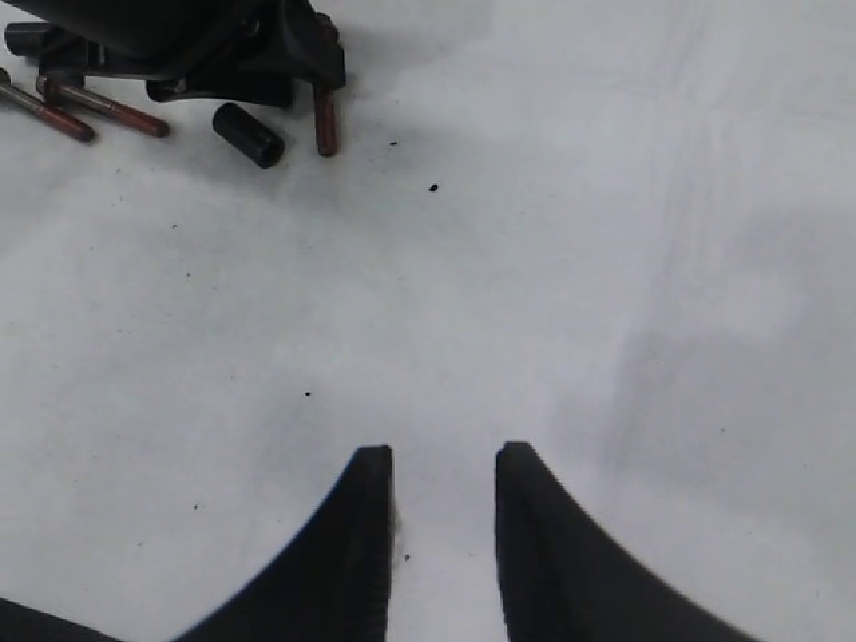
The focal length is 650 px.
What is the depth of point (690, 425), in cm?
28.6
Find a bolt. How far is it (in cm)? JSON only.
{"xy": [55, 90], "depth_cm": 35.2}
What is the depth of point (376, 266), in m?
0.320
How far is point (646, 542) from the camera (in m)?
0.277
